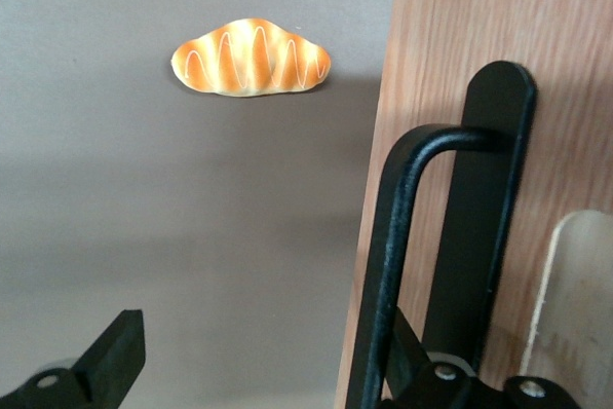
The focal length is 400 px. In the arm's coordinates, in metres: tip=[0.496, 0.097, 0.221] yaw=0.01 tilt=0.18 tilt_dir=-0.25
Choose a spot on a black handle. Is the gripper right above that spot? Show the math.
Black handle: at (444, 255)
Spot straight below the gripper: (231, 176)
Error right in the image ~ 0.070 m
Error up in the image ~ 0.019 m (measured in the arm's xy plane; from this camera angle, the point appears below the landing spot)
Image right, in the arm's axes = (cos(yaw), sin(yaw)) = (cos(0.01), sin(0.01)) = (1.000, 0.010)
Image up, in the arm's axes = (-sin(yaw), cos(yaw)) = (-0.010, 1.000)
Move = error right * image right + error up * image up = 0.070 * (1.000, 0.010) + 0.019 * (-0.010, 1.000) = (0.070, 0.020) m
Target = tip + move = (0.496, 0.097) + (0.070, 0.020) = (0.566, 0.117) m
Length of the move = sqrt(0.070**2 + 0.020**2) = 0.073 m
Lined up (within 0.02 m)? 0.073 >= 0.02, so no
